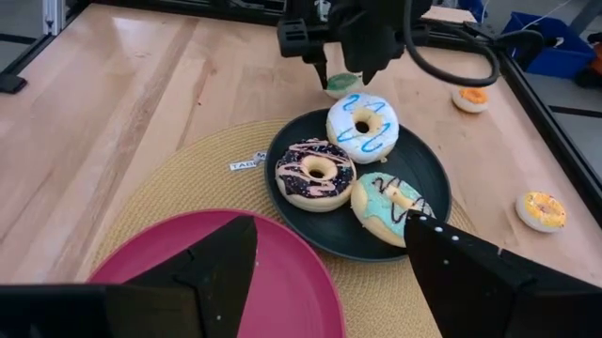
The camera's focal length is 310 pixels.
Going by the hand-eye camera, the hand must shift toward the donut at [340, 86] up.
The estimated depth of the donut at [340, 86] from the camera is 0.43 m.
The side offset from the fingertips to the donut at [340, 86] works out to 0.04 m to the right.
